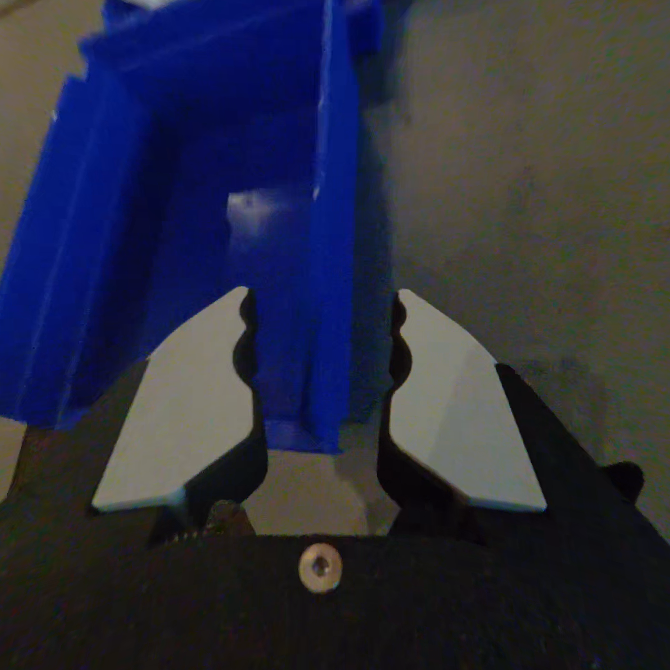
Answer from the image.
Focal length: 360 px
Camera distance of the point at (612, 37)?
238 mm

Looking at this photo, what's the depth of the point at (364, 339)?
246 mm

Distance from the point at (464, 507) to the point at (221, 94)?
355 mm

